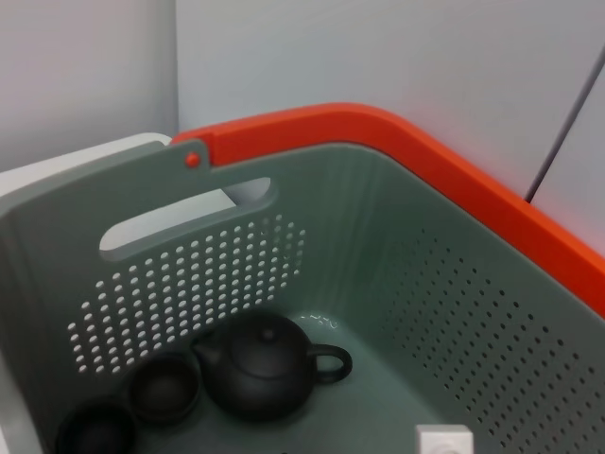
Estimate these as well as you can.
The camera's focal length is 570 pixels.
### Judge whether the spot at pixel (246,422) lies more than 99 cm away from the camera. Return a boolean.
False

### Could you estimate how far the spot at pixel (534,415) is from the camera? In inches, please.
The camera is 14 in from the spot at pixel (534,415).

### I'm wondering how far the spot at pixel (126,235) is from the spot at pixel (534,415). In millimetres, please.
Around 364 mm, point to point.

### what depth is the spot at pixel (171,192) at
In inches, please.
It's 13 in away.

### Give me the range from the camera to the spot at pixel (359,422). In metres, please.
0.42 m from the camera.

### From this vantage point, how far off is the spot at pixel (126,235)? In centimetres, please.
52 cm or so.

